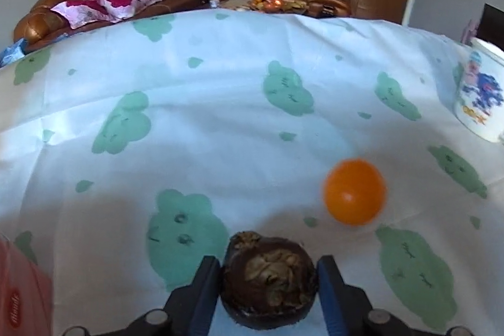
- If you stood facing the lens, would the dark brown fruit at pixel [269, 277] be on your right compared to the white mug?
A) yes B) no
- A)
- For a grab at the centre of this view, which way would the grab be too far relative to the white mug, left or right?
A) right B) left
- B)
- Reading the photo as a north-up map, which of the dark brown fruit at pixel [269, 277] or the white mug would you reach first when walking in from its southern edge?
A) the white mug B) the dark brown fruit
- B)
